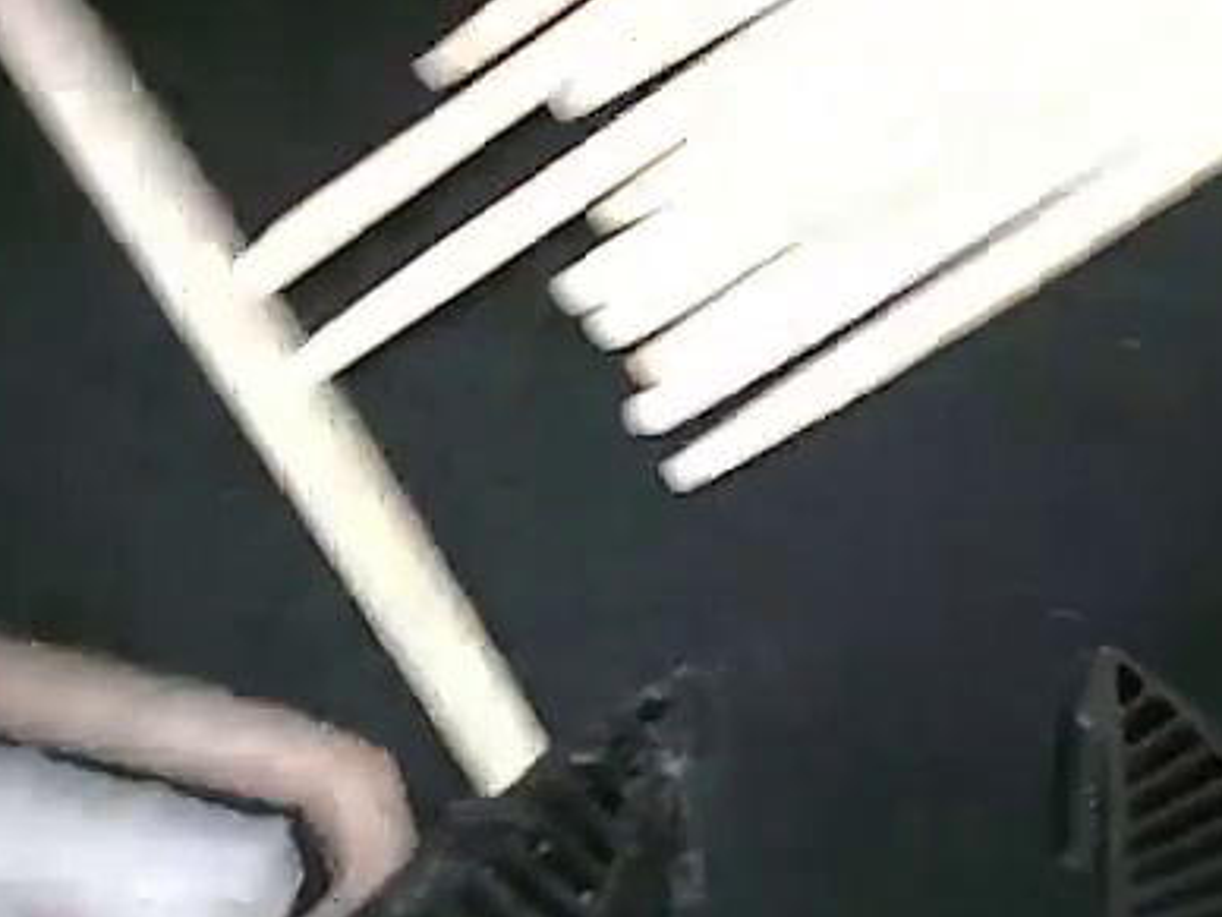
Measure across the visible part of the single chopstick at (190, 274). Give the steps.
Actual size ~ 1.3 cm
Edge pixels: (156, 297), (237, 244)
Size in pixels = sqrt((237 - 156)**2 + (297 - 244)**2) = 97 px
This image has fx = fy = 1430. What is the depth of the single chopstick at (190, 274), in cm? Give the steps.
Distance = focal length * actual size / size in pixels = 1430 * 1.3 / 97 = 19.2 cm
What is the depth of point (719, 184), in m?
0.184
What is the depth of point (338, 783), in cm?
20.8
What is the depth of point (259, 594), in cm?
19.8
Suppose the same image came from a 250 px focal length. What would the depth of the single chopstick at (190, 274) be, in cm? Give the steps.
Distance = focal length * actual size / size in pixels = 250 * 1.3 / 97 = 3.4 cm
